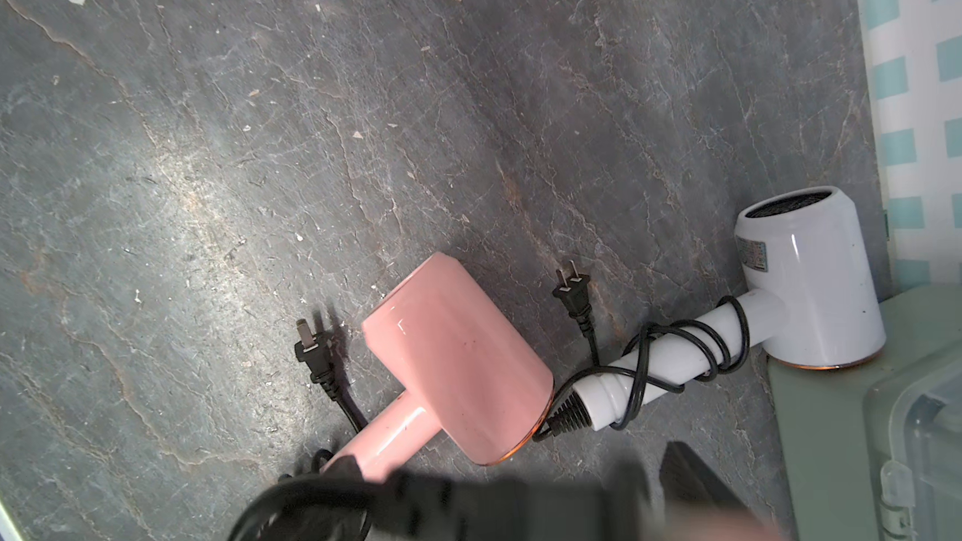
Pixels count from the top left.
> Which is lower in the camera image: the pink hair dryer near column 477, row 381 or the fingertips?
the fingertips
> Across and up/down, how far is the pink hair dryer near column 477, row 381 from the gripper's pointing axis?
left 0.017 meters and down 0.059 meters
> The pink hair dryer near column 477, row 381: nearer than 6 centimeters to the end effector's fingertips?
no
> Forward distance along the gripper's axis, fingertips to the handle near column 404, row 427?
0.106 meters
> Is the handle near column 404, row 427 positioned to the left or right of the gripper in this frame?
left
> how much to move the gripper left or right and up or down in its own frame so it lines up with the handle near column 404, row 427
left 0.065 meters and down 0.098 meters
